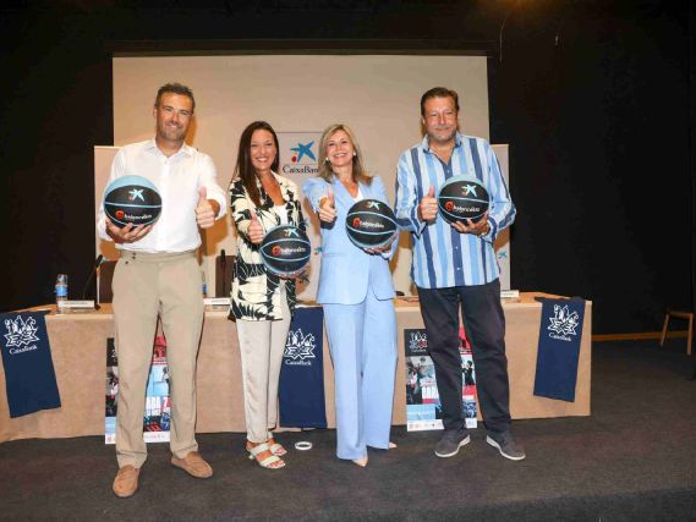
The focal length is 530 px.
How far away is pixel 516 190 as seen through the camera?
6852 millimetres

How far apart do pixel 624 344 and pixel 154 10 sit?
23.6ft

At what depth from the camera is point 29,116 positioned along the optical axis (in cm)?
644

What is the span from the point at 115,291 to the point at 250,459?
118 cm

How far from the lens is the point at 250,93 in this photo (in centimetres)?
655

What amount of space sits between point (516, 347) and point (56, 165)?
577 centimetres

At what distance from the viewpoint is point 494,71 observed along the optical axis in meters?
6.82

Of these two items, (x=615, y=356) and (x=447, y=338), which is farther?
(x=615, y=356)

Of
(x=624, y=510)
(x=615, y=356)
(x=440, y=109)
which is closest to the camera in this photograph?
(x=624, y=510)

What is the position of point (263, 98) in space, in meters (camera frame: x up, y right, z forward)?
(2.03, -1.05, 6.57)

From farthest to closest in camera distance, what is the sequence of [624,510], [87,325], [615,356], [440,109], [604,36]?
[604,36] > [615,356] > [87,325] > [440,109] > [624,510]

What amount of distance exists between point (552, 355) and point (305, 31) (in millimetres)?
4972

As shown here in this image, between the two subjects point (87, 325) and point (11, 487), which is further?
point (87, 325)

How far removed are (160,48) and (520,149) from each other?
4693 mm

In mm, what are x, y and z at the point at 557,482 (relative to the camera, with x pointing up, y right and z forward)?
(-1060, 1002, 2520)

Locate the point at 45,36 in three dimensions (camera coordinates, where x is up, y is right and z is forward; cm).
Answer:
(275, -369, 645)

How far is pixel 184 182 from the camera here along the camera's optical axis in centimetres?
272

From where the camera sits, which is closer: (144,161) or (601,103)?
(144,161)

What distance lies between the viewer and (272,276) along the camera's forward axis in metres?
2.80

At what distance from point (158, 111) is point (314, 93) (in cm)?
423

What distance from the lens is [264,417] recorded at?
286 cm

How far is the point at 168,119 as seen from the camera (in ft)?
8.60

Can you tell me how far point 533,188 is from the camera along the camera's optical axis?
6898mm
